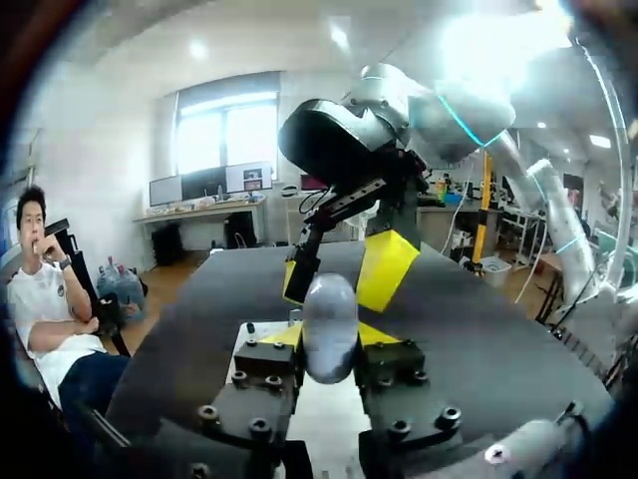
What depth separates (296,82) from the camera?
2159 millimetres

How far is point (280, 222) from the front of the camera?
8.549ft

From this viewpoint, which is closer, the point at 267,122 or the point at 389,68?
the point at 389,68

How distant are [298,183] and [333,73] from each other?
1676mm

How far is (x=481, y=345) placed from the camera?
213 millimetres

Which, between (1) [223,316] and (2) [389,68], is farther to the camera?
(1) [223,316]

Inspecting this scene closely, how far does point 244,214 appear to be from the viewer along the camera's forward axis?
6.787ft

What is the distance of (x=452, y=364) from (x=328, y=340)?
0.732 ft

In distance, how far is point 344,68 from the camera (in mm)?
2068

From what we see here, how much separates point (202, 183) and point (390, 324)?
100.48 inches

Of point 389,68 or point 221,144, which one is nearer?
point 389,68

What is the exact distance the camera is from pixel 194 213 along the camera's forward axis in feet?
5.976

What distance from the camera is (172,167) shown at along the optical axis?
2.234m

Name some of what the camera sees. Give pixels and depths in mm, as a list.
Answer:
- case (329, 312): 78 mm

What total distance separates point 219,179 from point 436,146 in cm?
245.0

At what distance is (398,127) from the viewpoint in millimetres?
197

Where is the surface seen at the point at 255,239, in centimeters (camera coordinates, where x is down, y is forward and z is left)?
(-4.2, 204.1, 73.7)

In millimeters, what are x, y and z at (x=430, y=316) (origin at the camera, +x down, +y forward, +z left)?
(117, 297, -165)
